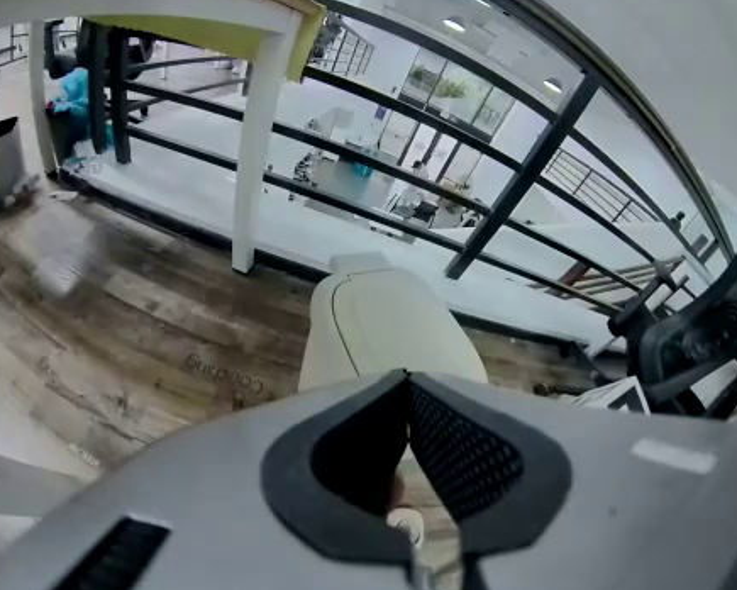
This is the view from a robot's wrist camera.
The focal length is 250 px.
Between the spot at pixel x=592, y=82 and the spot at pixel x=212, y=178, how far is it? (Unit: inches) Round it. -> 52 inches
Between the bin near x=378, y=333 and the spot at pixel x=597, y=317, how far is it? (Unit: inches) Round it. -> 63 inches
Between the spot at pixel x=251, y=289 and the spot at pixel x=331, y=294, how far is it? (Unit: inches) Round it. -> 20 inches
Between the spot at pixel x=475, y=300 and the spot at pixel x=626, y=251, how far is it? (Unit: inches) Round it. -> 118 inches
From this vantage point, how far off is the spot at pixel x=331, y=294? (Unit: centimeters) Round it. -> 38 centimeters
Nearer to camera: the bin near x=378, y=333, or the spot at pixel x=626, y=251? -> the bin near x=378, y=333
